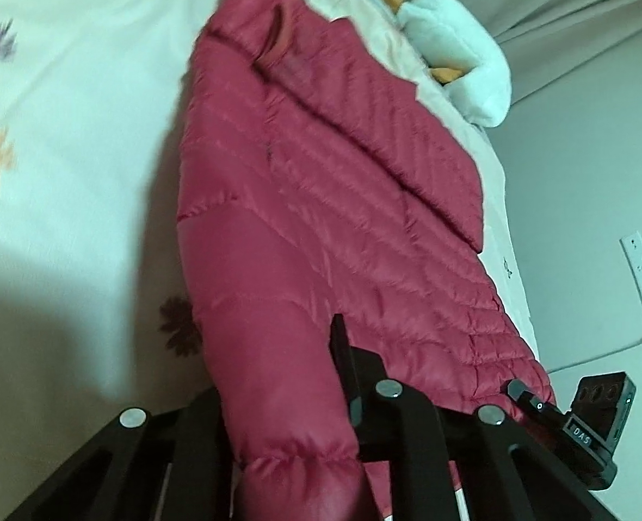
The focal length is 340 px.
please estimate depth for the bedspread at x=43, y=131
About 4.2 in.

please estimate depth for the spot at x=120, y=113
About 5.6 in.

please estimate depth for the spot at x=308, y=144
About 8.9 in.

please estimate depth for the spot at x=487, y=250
About 24.0 in.

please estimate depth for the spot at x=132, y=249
About 5.0 in.

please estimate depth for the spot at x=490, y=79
About 28.4 in.

